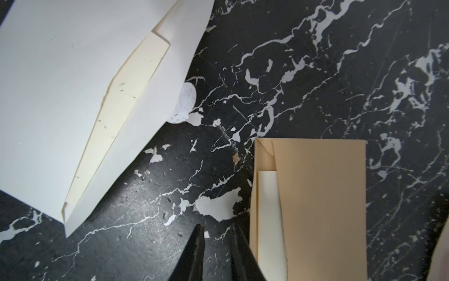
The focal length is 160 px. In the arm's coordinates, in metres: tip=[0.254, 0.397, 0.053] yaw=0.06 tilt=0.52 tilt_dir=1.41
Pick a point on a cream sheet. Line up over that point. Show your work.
Cream sheet: at (270, 219)
Spot straight below the gripper: (213, 208)
Offset right in the image ~ 0.049 m
Offset up in the image ~ -0.008 m
Image right, in the arm's axes = (cos(yaw), sin(yaw)) = (cos(0.06), sin(0.06)) = (0.998, 0.060)
Image up, in the arm's axes = (-sin(yaw), cos(yaw)) = (-0.060, 0.998)
Move = offset right * image right + offset up * image up = 0.049 * (0.998, 0.060) + (-0.008) * (-0.060, 0.998) = (0.049, -0.005) m
Goal = tip + move = (0.254, 0.397) + (0.049, -0.005) = (0.303, 0.392) m
Distance to move = sqrt(0.049**2 + (-0.005)**2) = 0.049 m
Lined up before the move (within 0.02 m)? 0.049 >= 0.02, so no
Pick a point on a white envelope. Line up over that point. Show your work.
White envelope: at (61, 97)
Spot straight below the gripper: (213, 208)
Offset right in the image ~ -0.113 m
Offset up in the image ~ 0.082 m
Image right, in the arm's axes = (cos(yaw), sin(yaw)) = (cos(0.06), sin(0.06)) = (0.998, 0.060)
Image up, in the arm's axes = (-sin(yaw), cos(yaw)) = (-0.060, 0.998)
Move = offset right * image right + offset up * image up = -0.113 * (0.998, 0.060) + 0.082 * (-0.060, 0.998) = (-0.118, 0.075) m
Goal = tip + move = (0.254, 0.397) + (-0.118, 0.075) = (0.136, 0.472) m
Distance to move = sqrt((-0.118)**2 + 0.075**2) = 0.140 m
Lined up before the move (within 0.02 m)? 0.140 >= 0.02, so no
